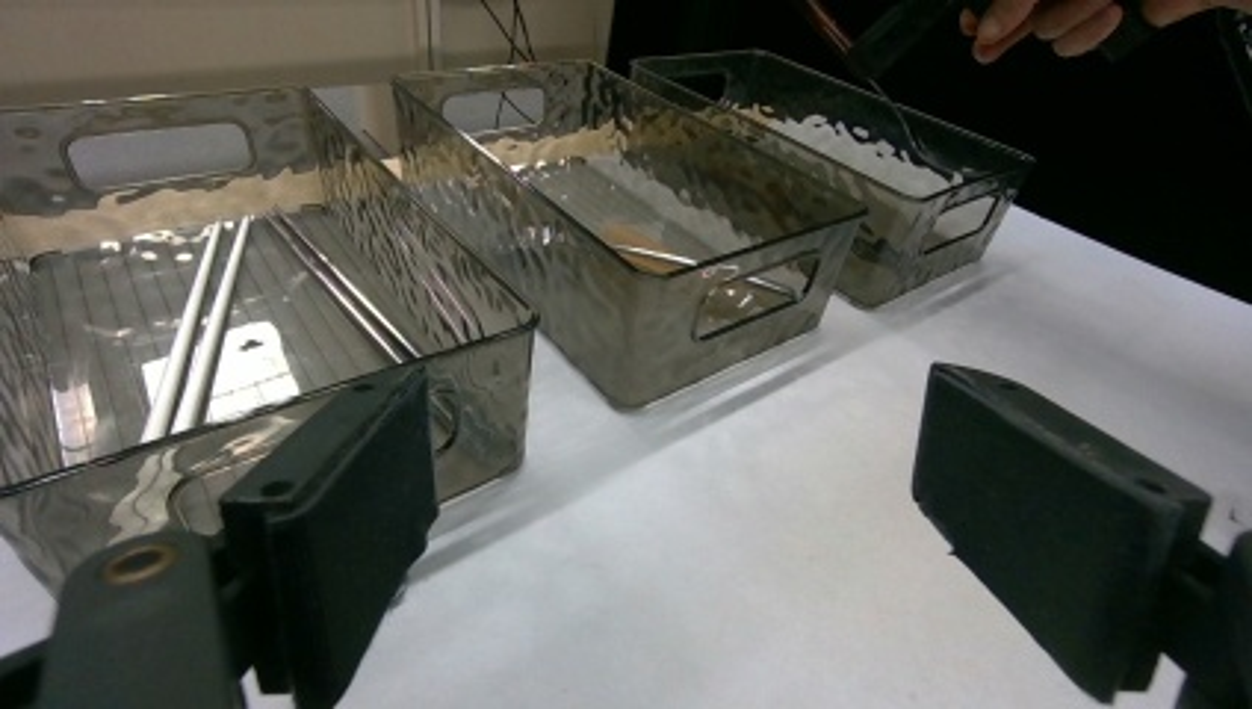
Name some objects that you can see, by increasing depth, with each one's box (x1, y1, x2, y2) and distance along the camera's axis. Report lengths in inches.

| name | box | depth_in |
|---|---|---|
| white chopstick | [142, 222, 221, 443] | 9.9 |
| white chopstick | [171, 216, 251, 434] | 10.7 |
| clear gray plastic bin | [0, 89, 537, 588] | 13.8 |
| clear gray plastic bin | [396, 62, 865, 408] | 16.6 |
| clear gray plastic bin | [632, 50, 1033, 307] | 23.4 |

